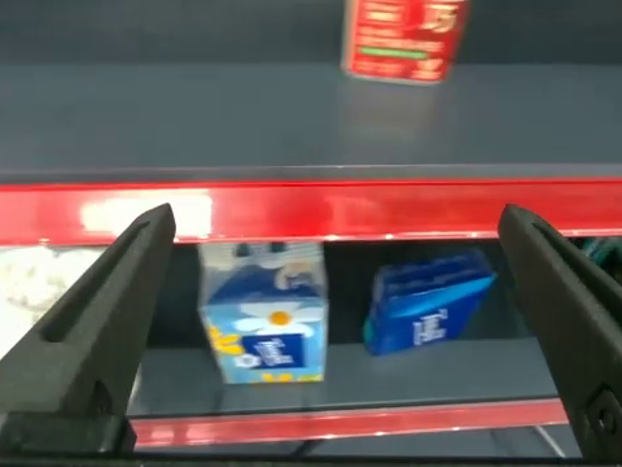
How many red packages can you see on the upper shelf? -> There is one red package on the upper shelf.
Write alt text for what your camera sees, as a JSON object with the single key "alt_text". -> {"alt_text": "Two dark gripper fingers in front of red-edged dark shelves holding a few packaged goods"}
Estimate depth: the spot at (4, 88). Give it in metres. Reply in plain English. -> The depth at the spot at (4, 88) is 0.327 meters.
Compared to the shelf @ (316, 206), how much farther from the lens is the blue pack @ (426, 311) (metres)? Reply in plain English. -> Subtracting the depth of the shelf @ (316, 206) from that of the blue pack @ (426, 311) gives 0.251 meters.
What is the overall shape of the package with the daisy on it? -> It is a roughly rectangular, upright block.
